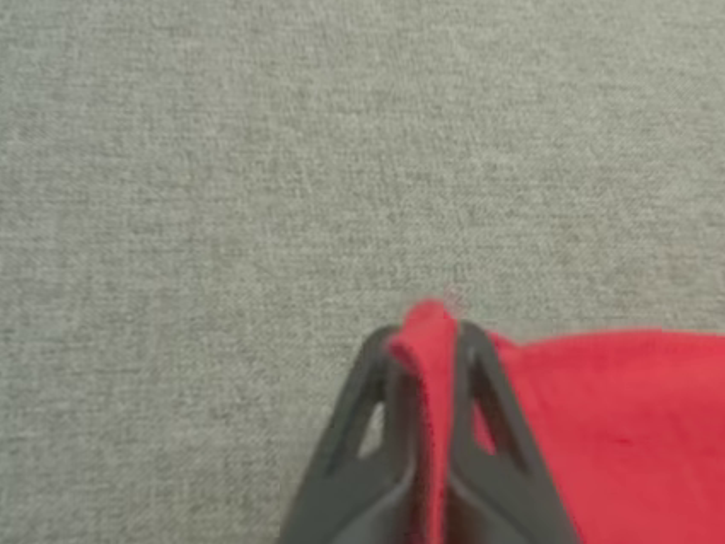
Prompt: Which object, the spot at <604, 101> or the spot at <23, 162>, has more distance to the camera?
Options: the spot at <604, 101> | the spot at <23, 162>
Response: the spot at <604, 101>

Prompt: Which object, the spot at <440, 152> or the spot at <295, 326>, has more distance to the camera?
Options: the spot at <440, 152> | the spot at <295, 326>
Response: the spot at <440, 152>

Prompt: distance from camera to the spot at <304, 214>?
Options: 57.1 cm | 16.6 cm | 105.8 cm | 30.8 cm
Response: 16.6 cm

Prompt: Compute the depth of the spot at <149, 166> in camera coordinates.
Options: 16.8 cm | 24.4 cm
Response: 16.8 cm

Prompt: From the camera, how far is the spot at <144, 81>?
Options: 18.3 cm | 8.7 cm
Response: 18.3 cm

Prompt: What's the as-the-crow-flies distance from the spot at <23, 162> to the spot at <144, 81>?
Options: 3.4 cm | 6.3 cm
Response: 3.4 cm

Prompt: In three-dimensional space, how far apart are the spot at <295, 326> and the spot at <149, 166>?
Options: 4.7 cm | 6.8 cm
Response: 4.7 cm

